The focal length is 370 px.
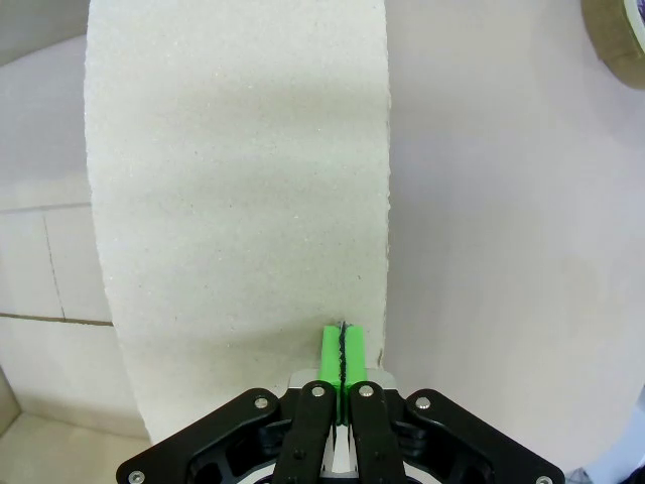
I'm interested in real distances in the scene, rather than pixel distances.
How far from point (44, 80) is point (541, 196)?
37.7 centimetres

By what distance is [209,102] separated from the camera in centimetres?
11.4

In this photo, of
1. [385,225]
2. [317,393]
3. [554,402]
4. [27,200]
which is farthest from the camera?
[554,402]

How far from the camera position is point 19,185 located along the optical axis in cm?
21.1

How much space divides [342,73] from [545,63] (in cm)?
19.0

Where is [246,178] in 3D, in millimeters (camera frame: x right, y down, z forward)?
(-27, -25, 123)

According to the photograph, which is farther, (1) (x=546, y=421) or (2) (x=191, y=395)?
(1) (x=546, y=421)

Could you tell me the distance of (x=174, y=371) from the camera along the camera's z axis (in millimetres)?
142

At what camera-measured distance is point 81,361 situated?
0.252 m

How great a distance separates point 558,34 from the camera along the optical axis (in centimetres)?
19.5

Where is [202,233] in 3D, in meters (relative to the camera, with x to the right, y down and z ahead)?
(-0.044, -0.006, 0.127)

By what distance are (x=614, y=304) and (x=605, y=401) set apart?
0.429 feet

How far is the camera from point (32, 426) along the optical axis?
0.852ft

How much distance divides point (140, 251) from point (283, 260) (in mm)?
55

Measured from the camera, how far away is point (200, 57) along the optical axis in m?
0.109

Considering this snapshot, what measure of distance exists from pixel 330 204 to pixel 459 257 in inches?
5.70

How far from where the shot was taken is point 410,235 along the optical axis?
0.234 metres

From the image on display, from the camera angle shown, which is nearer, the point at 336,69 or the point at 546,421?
the point at 336,69

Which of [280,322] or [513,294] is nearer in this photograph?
[280,322]

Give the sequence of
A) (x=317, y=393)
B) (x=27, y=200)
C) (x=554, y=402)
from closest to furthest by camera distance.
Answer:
(x=317, y=393) → (x=27, y=200) → (x=554, y=402)

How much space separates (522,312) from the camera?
25.3cm

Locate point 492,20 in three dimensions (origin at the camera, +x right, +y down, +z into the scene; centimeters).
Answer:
(11.5, -15.7, 19.4)

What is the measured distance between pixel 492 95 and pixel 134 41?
21.1 cm
